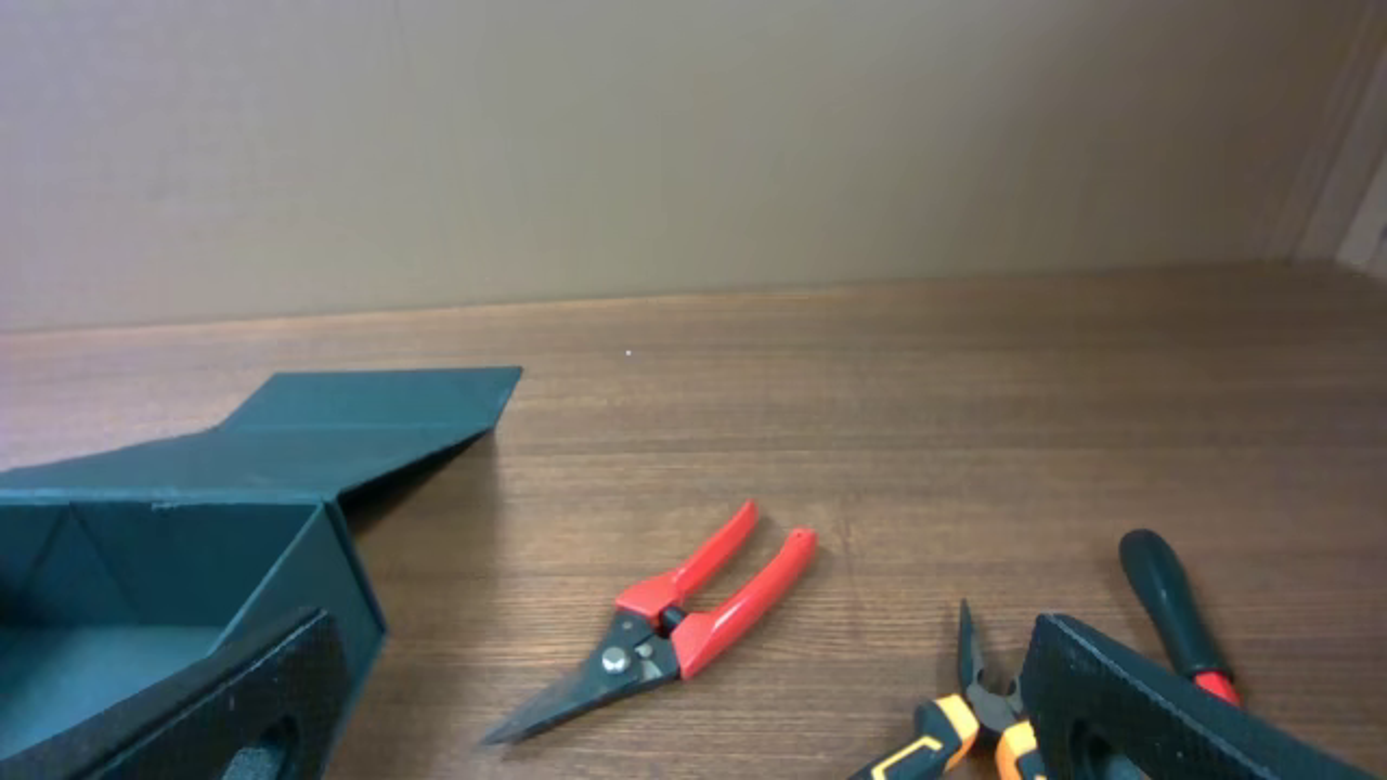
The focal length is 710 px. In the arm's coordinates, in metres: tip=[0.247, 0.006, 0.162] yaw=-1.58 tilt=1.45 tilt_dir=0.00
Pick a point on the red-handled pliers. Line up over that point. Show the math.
Red-handled pliers: pixel (662, 642)
Going straight down, the gripper lands: below the image
Offset right in the image ≈ -0.021 m
Offset up in the image ≈ 0.133 m
Image right, in the arm's axes = (cos(yaw), sin(yaw)) = (cos(-1.58), sin(-1.58)) = (-0.009, -1.000)
Image up, in the arm's axes = (-sin(yaw), cos(yaw)) = (1.000, -0.009)
Move = offset right × image right + offset up × image up = -0.021 × (-0.009, -1.000) + 0.133 × (1.000, -0.009) = (0.133, 0.020) m
New position = tip + move = (0.247, 0.006) + (0.133, 0.020) = (0.380, 0.026) m
Distance to move = √(0.133² + 0.020²) = 0.134 m
Lined up already (within 0.02 m)? 0.134 ≥ 0.02, so no
